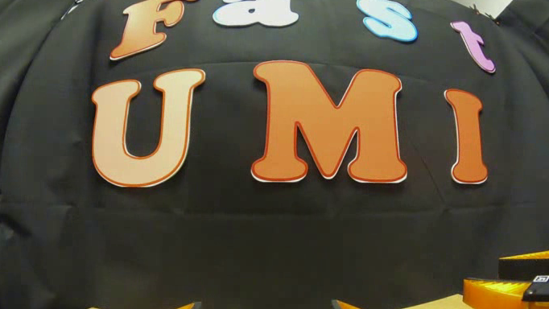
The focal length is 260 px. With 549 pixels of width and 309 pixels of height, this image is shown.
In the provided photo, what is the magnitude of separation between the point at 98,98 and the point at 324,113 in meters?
0.597

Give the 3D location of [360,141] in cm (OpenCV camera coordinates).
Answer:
(20.5, -4.1, 59.5)

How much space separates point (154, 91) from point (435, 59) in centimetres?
85.7

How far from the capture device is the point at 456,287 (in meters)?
0.550

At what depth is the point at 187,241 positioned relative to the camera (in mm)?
536

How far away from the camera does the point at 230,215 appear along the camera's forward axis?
0.550 m

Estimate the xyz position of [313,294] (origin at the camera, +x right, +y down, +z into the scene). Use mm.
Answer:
(101, 385, 540)

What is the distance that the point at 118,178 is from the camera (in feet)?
1.745

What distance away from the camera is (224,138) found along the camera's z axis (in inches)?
22.49

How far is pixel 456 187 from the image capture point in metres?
0.609

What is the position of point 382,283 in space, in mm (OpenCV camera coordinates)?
(295, 375, 558)

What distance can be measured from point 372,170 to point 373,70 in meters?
0.316

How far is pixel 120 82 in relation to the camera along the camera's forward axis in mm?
589

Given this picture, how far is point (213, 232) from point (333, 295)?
0.355 meters

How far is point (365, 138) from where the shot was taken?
23.58 inches

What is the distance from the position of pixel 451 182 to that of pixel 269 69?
607 millimetres

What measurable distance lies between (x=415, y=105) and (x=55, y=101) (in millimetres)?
1033

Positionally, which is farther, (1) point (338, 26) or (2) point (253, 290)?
(1) point (338, 26)

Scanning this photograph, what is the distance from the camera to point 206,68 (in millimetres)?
605

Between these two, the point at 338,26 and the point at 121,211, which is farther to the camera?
the point at 338,26

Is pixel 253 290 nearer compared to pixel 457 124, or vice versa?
pixel 253 290
